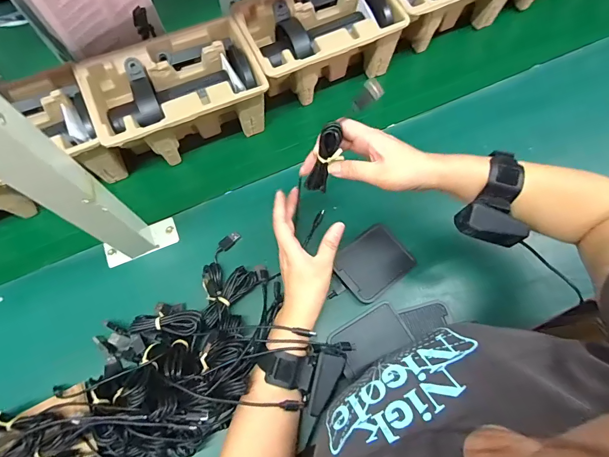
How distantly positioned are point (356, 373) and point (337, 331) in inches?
2.17

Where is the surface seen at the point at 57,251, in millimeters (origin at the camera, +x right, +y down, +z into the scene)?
(-448, 43, 664)

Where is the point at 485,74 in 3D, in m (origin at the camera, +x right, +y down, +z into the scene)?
(0.378, -0.321, 0.765)

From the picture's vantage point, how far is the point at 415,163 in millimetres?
378

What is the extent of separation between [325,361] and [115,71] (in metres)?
0.470

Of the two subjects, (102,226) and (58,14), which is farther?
(58,14)

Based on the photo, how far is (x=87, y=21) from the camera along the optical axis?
50.5cm

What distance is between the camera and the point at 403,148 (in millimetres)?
382

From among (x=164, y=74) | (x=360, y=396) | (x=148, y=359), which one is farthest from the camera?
(x=164, y=74)

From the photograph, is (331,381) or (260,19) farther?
(260,19)

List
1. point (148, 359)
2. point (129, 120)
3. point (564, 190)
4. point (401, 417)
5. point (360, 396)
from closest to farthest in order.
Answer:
point (401, 417)
point (360, 396)
point (564, 190)
point (148, 359)
point (129, 120)

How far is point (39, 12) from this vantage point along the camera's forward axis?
1.505 ft

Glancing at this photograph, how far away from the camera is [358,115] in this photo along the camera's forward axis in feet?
2.263

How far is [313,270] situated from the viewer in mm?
416

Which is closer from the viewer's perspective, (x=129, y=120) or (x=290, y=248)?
(x=290, y=248)

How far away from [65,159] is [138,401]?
247mm

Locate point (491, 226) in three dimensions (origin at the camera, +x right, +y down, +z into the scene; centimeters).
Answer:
(19.0, -0.2, 37.2)

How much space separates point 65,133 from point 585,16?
0.966 meters

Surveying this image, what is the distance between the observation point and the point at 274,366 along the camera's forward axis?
39.0cm

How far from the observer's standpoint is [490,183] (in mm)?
372

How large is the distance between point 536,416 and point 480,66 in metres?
0.712

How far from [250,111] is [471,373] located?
0.435 m

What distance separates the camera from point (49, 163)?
1.003ft
